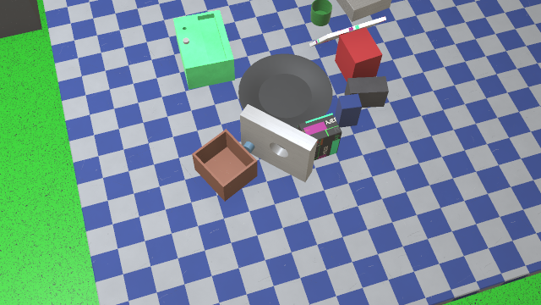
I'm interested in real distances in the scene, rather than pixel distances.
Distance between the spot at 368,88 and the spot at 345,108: 81 millimeters
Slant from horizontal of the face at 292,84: 0°
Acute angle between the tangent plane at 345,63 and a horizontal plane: 90°
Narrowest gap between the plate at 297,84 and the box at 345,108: 14 millimeters
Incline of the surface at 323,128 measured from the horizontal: 0°
